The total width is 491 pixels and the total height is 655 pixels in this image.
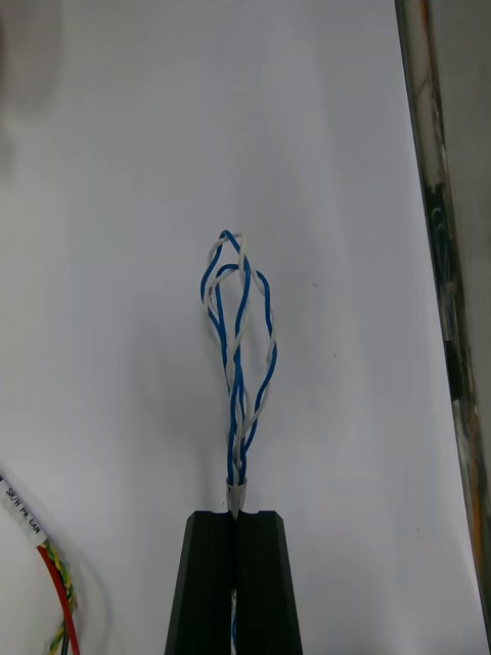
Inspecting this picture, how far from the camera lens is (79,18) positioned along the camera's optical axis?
107 millimetres

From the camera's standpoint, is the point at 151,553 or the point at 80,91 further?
the point at 151,553

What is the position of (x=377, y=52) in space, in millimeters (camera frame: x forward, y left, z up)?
(108, -38, 74)

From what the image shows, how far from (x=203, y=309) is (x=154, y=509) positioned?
0.222 ft

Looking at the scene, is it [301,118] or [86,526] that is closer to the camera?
[301,118]

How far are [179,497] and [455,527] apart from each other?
91 mm

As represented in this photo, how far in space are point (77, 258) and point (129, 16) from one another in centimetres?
6.7

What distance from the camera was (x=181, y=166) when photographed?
0.372 feet

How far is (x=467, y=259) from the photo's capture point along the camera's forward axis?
0.382 ft

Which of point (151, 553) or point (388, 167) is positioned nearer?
point (388, 167)

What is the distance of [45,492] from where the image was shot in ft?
0.429

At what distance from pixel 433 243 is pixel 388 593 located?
0.380 feet

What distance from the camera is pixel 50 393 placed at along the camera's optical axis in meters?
0.125

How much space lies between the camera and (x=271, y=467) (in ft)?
0.420

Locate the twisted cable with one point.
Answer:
(236, 338)

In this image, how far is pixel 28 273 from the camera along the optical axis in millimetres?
119

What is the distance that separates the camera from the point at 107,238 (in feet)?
0.384

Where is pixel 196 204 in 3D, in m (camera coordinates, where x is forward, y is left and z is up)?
(0.115, 0.011, 0.035)
